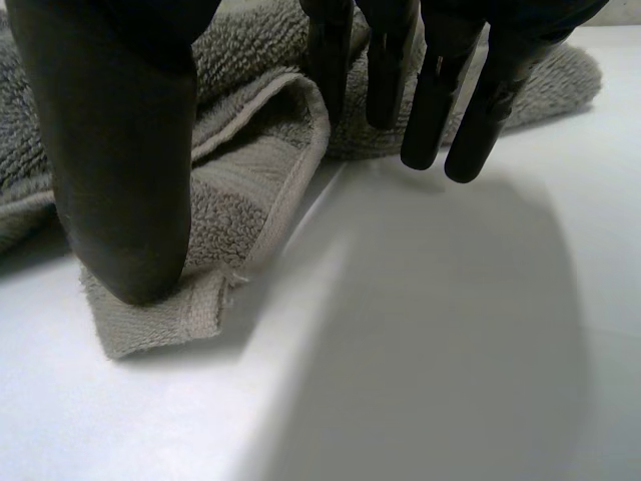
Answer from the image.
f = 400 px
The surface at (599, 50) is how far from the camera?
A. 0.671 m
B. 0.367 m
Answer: B.
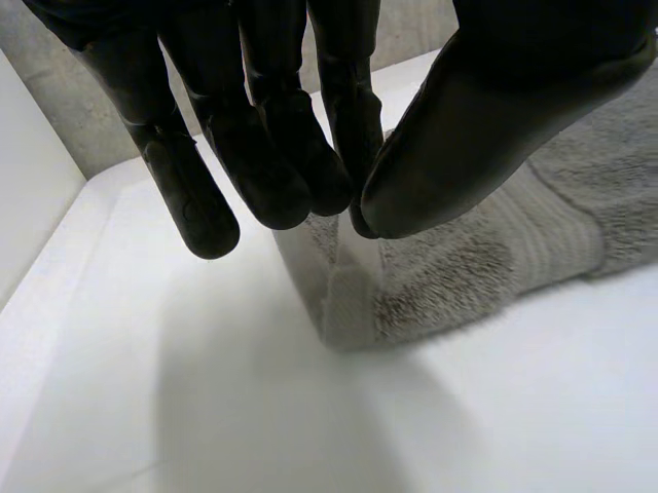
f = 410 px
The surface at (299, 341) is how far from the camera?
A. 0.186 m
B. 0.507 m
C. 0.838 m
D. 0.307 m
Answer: A.
